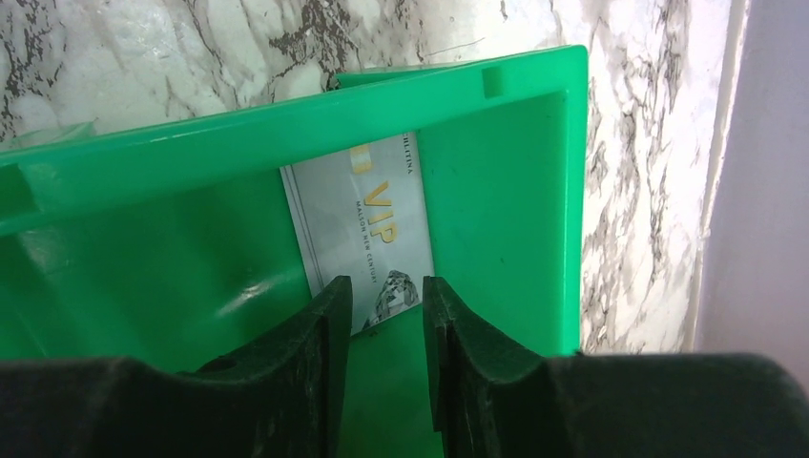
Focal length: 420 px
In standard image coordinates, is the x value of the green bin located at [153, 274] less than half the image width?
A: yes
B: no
A
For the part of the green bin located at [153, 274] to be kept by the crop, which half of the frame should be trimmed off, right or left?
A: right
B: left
A
